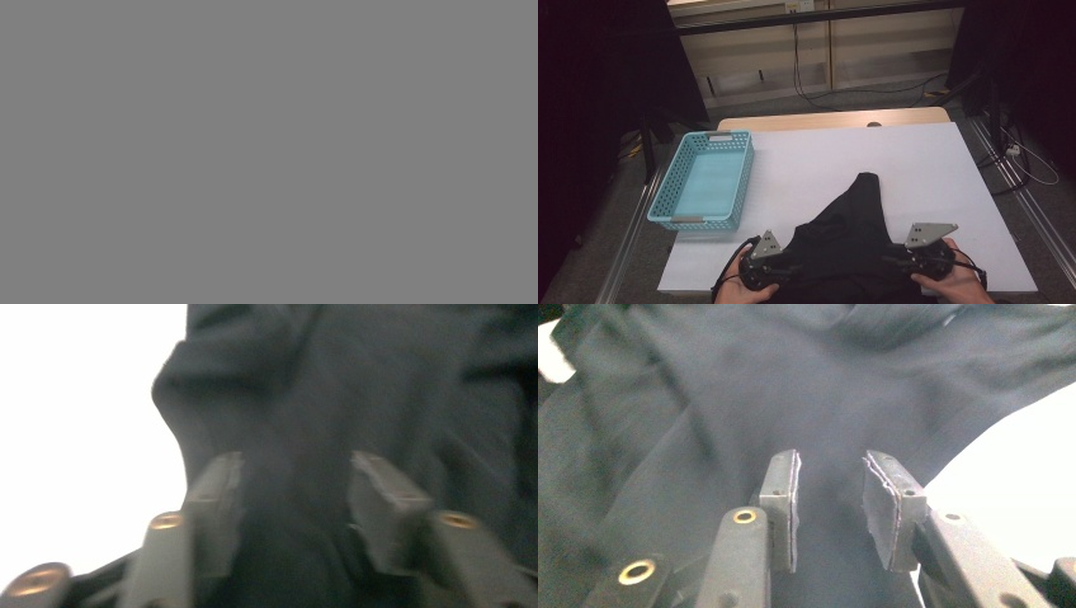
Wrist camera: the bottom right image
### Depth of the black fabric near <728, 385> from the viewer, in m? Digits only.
0.193

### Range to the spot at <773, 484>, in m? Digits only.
0.081

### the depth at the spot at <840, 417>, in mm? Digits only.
177

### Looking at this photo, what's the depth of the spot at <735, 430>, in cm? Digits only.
17.8

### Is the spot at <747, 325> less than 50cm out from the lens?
Yes

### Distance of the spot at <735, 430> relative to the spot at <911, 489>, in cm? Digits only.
13.0

